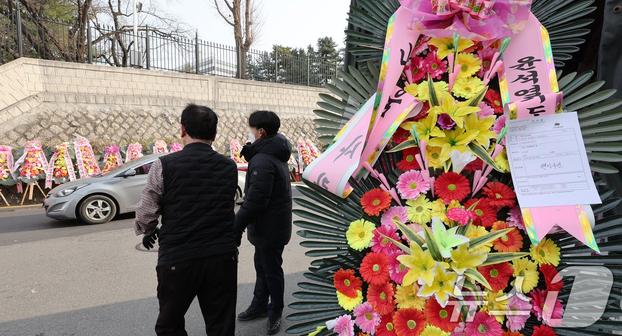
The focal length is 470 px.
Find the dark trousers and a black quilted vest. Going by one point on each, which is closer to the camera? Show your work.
Dark trousers: pixel (269, 280), depth ≈ 329.7 cm
Black quilted vest: pixel (197, 204), depth ≈ 246.3 cm
Comparison: 246.3 < 329.7
Answer: black quilted vest
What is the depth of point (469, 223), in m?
1.59
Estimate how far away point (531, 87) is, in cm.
165.6
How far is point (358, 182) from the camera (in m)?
1.75
